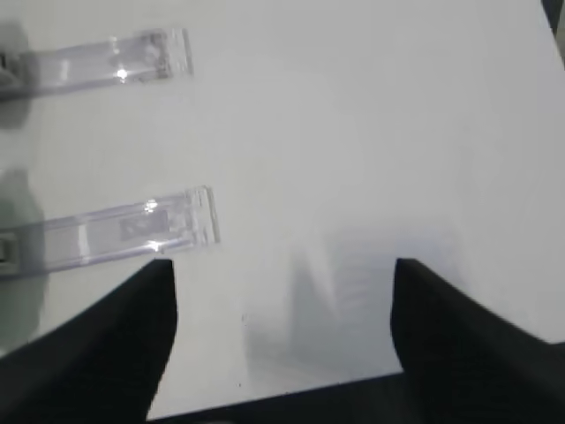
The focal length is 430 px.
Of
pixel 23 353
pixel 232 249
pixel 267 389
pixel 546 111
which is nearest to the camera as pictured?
pixel 23 353

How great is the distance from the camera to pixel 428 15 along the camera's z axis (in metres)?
0.328

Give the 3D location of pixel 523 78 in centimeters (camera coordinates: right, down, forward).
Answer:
(17.3, -8.7, 31.6)

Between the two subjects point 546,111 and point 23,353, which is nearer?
point 23,353

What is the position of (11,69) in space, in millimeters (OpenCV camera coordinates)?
(-189, -89, 300)

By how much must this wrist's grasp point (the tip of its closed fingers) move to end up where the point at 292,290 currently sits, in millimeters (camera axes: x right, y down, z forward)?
(5, 34, 157)

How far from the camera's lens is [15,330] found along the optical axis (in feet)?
0.892

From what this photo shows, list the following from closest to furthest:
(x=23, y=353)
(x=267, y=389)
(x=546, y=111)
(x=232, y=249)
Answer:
(x=23, y=353)
(x=267, y=389)
(x=232, y=249)
(x=546, y=111)

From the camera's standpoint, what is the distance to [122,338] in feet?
0.281

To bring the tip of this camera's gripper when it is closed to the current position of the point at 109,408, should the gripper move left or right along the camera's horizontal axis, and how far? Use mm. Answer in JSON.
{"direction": "left", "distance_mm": 32}

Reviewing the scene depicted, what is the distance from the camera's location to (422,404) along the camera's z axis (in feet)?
0.333

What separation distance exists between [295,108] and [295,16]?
0.075 metres

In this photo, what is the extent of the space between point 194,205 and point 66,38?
0.162m

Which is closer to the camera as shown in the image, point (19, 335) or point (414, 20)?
point (19, 335)

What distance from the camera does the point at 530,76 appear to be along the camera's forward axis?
0.316 metres

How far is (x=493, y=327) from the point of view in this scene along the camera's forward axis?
8.2cm

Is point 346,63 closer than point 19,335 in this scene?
No

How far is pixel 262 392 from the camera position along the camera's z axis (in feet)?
0.861

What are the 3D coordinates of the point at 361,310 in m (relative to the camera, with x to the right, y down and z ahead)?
(0.049, 0.072, 0.277)

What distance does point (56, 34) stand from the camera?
1.063 feet

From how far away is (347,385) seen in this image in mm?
267

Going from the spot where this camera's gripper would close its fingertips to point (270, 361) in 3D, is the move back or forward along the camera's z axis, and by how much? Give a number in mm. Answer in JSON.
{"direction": "forward", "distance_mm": 145}

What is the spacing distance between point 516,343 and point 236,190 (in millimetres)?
234

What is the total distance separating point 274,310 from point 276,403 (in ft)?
0.178

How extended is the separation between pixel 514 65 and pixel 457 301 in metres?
0.286

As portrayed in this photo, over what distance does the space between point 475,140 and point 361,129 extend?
80 millimetres

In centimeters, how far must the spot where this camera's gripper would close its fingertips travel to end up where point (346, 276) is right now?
16.7
